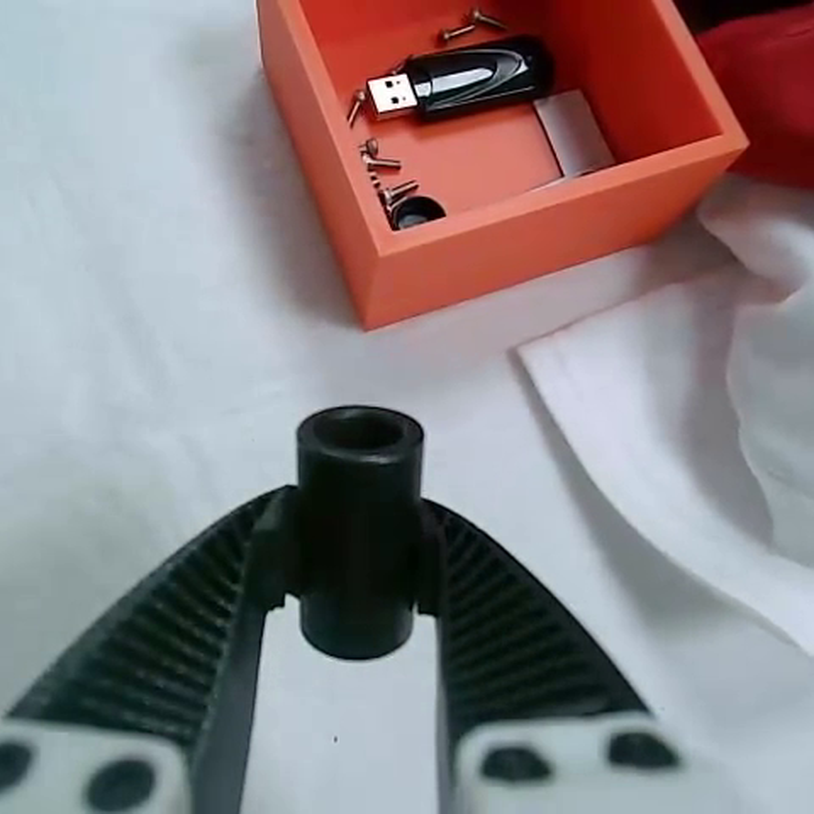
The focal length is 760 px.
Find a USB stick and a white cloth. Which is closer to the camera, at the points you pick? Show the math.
USB stick: pixel (507, 72), depth ≈ 24.4 cm
White cloth: pixel (733, 406), depth ≈ 21.3 cm
Depths: 21.3 < 24.4
Closer to the camera: white cloth
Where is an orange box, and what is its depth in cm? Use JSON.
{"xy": [511, 229], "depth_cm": 19.5}
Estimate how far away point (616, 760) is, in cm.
7.5
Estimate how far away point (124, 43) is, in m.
0.251
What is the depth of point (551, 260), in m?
0.230
